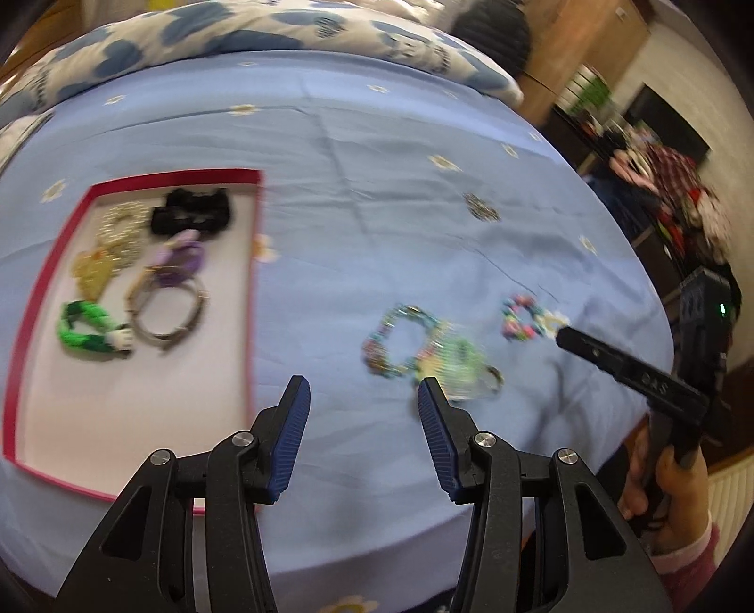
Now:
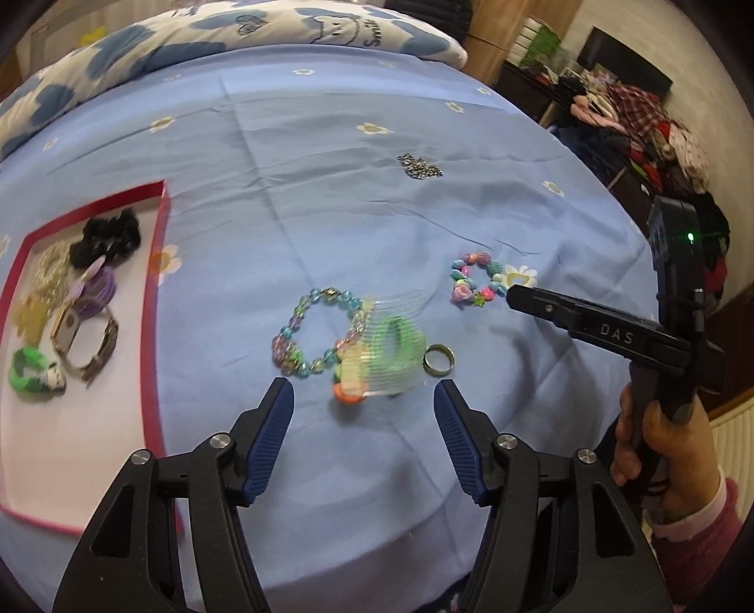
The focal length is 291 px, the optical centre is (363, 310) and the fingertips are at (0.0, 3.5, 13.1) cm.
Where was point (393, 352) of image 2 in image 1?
[460, 368]
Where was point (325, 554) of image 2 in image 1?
[389, 530]
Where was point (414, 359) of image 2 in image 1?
[475, 376]
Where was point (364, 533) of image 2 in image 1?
[424, 513]
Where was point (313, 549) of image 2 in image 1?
[379, 524]
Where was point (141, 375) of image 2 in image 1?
[238, 354]
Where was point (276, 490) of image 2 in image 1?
[355, 472]
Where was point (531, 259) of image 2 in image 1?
[564, 307]
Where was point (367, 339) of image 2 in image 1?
[441, 354]
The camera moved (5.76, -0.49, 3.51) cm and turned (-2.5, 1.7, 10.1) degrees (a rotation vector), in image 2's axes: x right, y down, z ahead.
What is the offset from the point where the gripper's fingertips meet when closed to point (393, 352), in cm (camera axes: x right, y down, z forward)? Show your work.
Match in image 1: (460, 368)
Lens distortion: too large to triangulate
Estimated depth ≈ 19.1 cm
Right of the camera = (x - centre x) × depth / focal length = (393 - 363) × 19.1 / 291 = 2.0 cm
Down from the camera = (y - centre y) × depth / focal length = (352 - 310) × 19.1 / 291 = 2.8 cm
Offset = (right, down, depth) - fingertips = (2.0, 2.8, 19.1) - (0.0, 3.5, 13.1) = (2.0, -0.7, 6.0) cm
Would the fingertips close on that exact spot? no
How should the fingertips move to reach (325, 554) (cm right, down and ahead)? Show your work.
Match in image 1: (389, 530)
Lens distortion: too large to triangulate
Estimated depth ≈ 11.5 cm
Right of the camera ≈ -2.0 cm
Down from the camera ≈ 13.3 cm
Offset = (right, down, depth) - fingertips = (-2.0, 13.3, 11.5) - (0.0, 3.5, 13.1) = (-2.0, 9.8, -1.6) cm
Would the fingertips close on that exact spot? no
